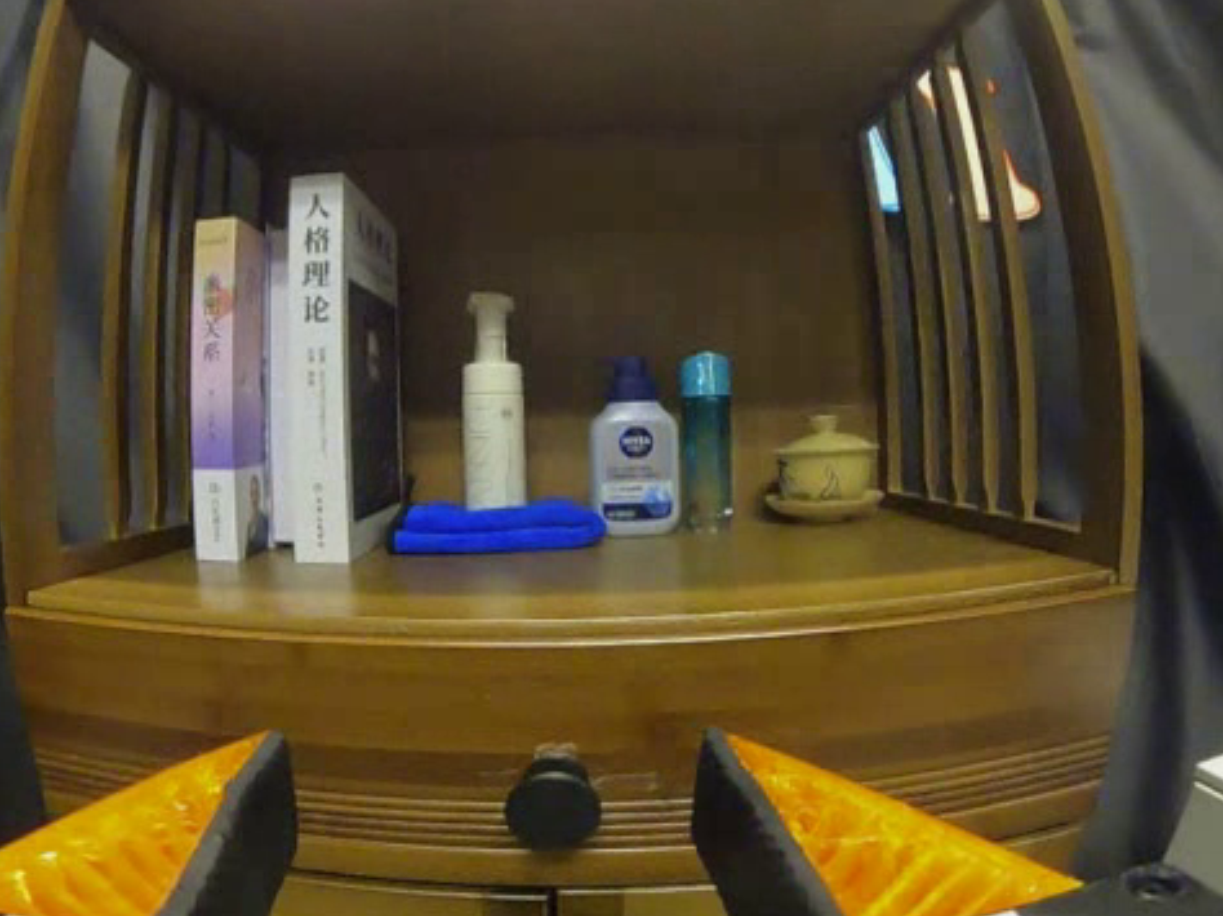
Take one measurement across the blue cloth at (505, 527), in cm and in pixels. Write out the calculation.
Actual size ≈ 12.9 cm
Opposite edges: (396, 527), (602, 527)
Apparent size = 602 - 396 = 206 px
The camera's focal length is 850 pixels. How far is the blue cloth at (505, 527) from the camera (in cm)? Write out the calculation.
Depth = focal length · actual size / apparent size = 850 · 12.9 / 206 = 53.2 cm
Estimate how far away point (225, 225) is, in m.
0.491
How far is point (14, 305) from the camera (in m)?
0.358
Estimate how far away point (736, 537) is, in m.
0.538
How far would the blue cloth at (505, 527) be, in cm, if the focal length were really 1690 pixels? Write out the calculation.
Depth = focal length · actual size / apparent size = 1690 · 12.9 / 206 = 105.8 cm
